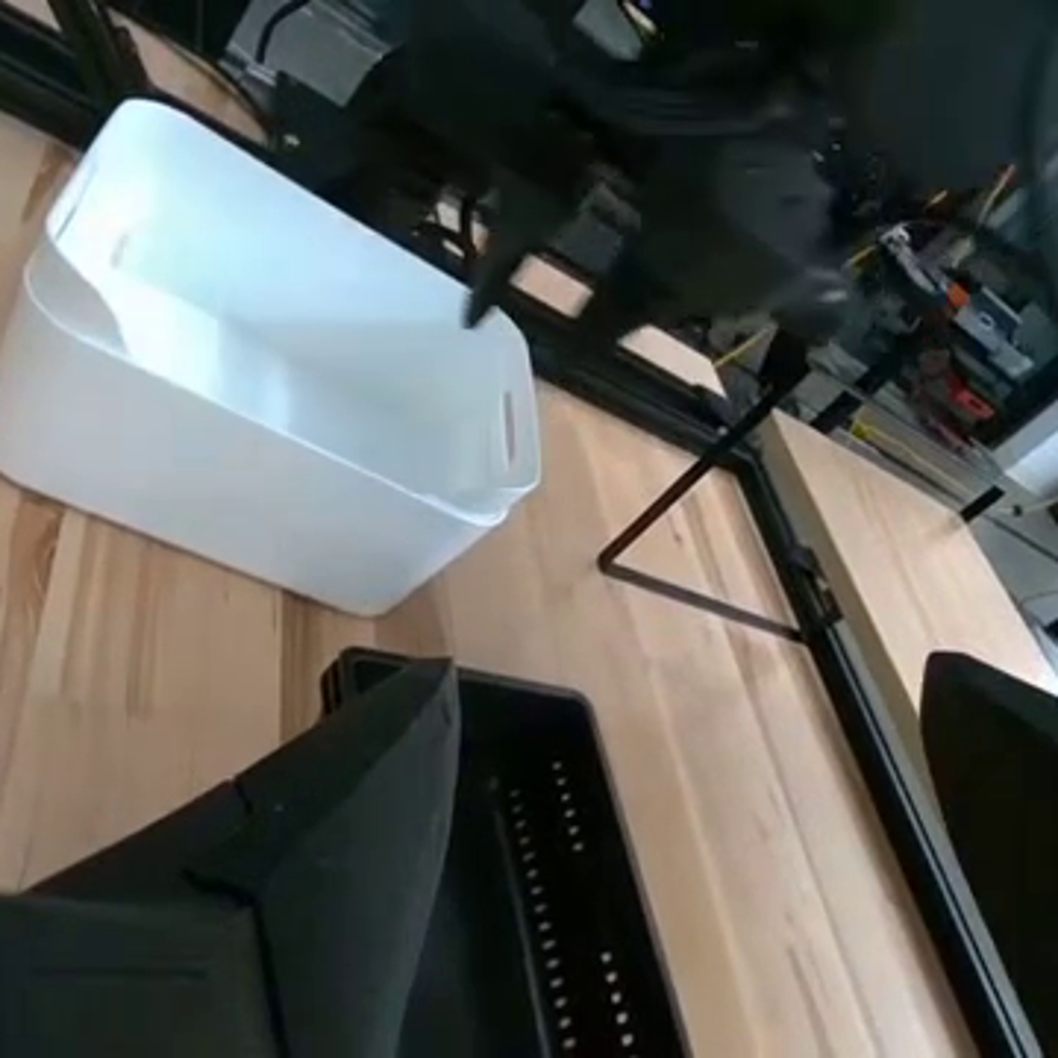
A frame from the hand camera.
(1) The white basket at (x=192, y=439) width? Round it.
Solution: 19 centimetres
